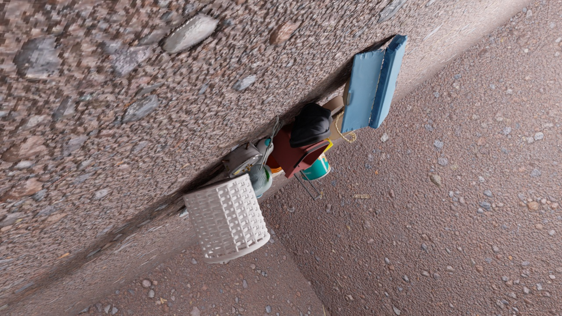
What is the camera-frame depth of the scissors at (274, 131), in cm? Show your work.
Edge pixels: (277, 115), (276, 173)
Real size across the view ≈ 14.3 cm
Size in pixels = √((277 - 276)² + (173 - 115)²) = 58 px
Focal length ≈ 400 px
Depth = focal length × real size / size in pixels = 400 × 14.3 / 58 = 98.6 cm
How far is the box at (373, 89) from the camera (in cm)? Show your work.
Edge pixels: (396, 34), (373, 128)
Real size across the view ≈ 23.6 cm
Size in pixels = √((396 - 373)² + (128 - 34)²) = 97 px
Depth = focal length × real size / size in pixels = 400 × 23.6 / 97 = 97.3 cm
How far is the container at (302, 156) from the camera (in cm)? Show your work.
Edge pixels: (292, 122), (315, 199)
Real size across the view ≈ 22.8 cm
Size in pixels = √((315 - 292)² + (199 - 122)²) = 80 px
Depth = focal length × real size / size in pixels = 400 × 22.8 / 80 = 114.0 cm
